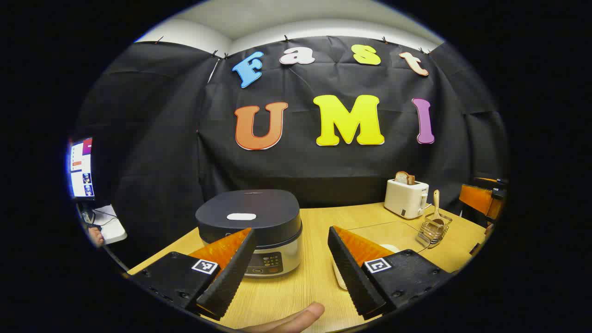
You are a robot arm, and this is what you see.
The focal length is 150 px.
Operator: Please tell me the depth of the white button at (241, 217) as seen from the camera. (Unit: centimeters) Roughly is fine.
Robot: Approximately 21 centimeters.
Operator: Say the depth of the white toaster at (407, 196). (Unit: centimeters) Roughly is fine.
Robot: Approximately 43 centimeters.
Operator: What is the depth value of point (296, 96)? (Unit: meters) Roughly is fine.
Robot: Approximately 0.66 meters.
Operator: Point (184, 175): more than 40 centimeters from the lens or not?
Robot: Yes.
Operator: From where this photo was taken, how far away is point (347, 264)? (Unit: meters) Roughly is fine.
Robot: Approximately 0.08 meters.
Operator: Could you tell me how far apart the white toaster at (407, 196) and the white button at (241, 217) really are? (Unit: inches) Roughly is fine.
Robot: Approximately 22 inches.
